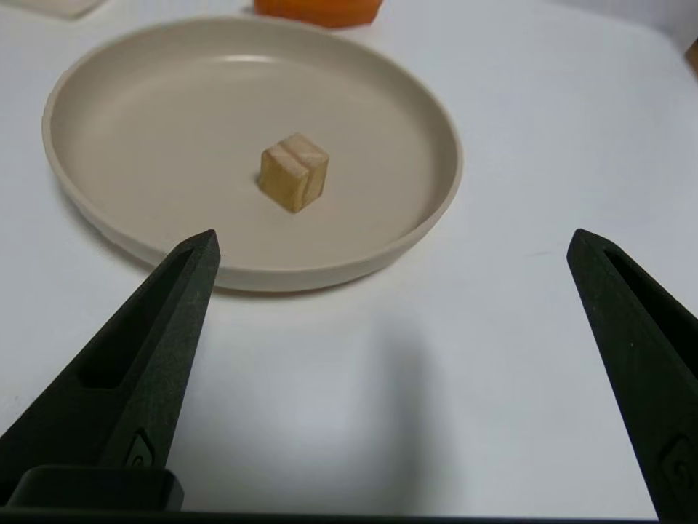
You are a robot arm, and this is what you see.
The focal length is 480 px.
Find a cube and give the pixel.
(292, 171)

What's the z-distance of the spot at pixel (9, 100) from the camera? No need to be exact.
27 centimetres

